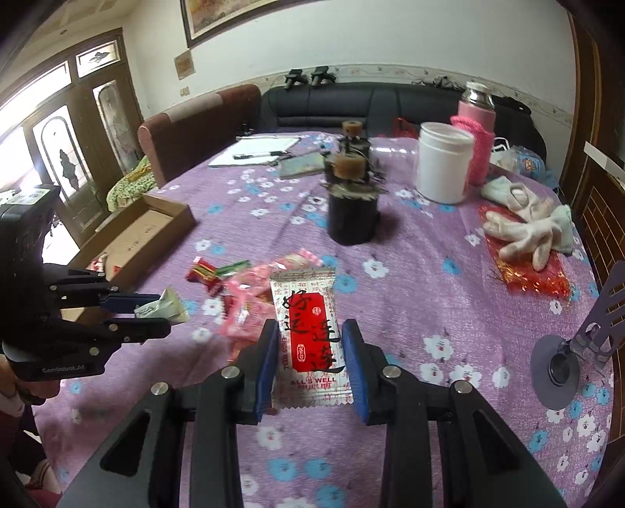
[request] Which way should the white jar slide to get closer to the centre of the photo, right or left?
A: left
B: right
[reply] A: left
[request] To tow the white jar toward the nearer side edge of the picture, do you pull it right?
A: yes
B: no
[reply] A: yes
